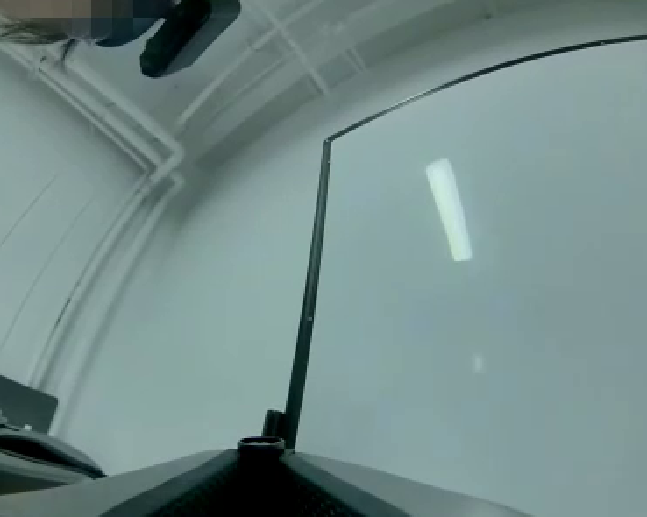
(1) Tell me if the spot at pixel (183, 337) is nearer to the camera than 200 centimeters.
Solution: Yes
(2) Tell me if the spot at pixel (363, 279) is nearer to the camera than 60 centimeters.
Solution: Yes
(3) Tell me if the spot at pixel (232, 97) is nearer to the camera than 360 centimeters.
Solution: Yes
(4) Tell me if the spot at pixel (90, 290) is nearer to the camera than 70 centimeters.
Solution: No
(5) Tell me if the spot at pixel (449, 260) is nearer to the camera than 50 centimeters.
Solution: Yes
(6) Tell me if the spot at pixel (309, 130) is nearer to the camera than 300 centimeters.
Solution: Yes
